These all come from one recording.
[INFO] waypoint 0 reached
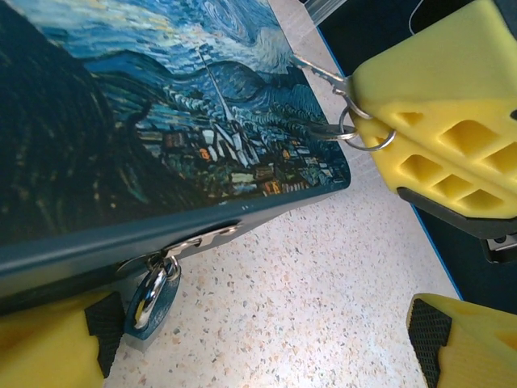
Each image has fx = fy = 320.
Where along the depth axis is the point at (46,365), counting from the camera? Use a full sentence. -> The distance between the lens and the point at (46,365) is 64mm.
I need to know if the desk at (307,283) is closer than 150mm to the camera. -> No
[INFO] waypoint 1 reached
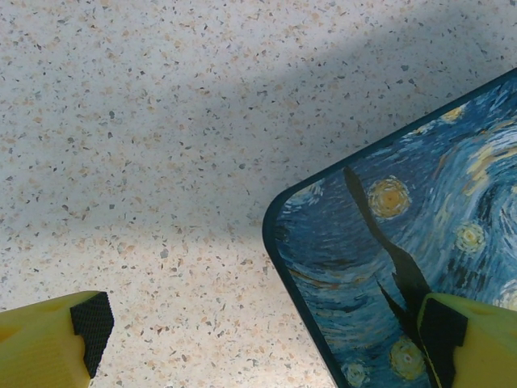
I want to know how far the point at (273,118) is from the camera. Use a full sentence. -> Seen from the camera, the point at (273,118) lies at a depth of 177mm.
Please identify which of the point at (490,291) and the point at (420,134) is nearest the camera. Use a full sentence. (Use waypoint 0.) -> Of the point at (490,291) and the point at (420,134), nearest the camera position is the point at (420,134).
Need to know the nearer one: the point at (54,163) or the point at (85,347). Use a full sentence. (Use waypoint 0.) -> For the point at (54,163) versus the point at (85,347), closer to the camera is the point at (54,163).
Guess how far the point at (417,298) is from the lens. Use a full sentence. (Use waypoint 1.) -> The photo places the point at (417,298) at a depth of 107mm.
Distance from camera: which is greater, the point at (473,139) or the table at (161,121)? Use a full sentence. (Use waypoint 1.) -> Between the point at (473,139) and the table at (161,121), the one lying at greater depth is the table at (161,121).
